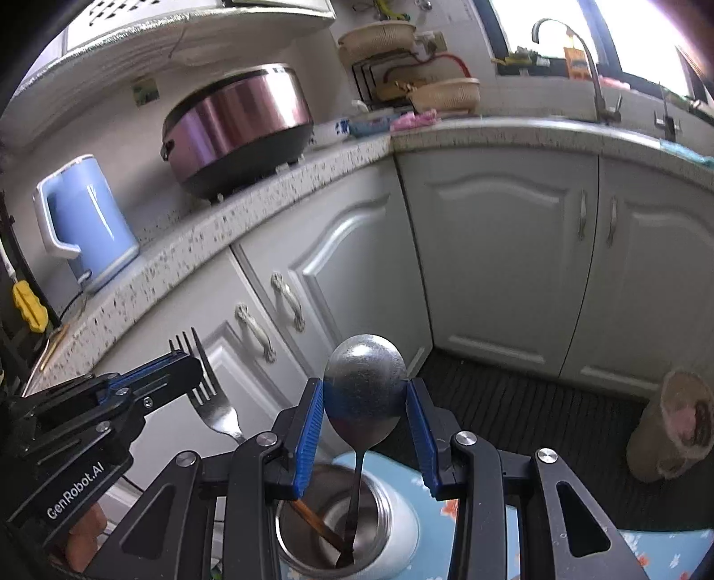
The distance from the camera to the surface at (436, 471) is 6.4 cm.
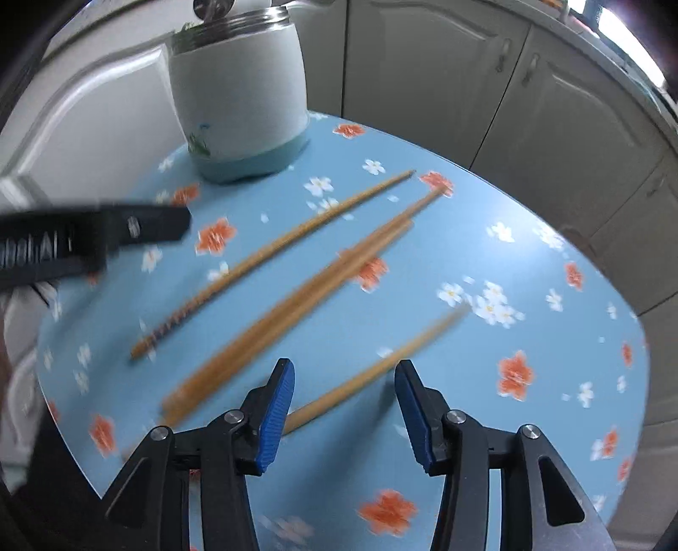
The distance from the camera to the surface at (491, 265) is 15.8 cm.
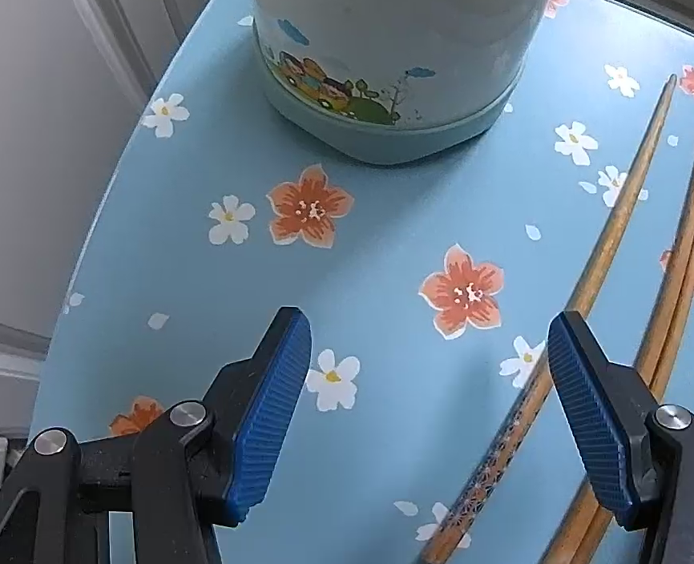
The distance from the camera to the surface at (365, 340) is 16.6 cm.
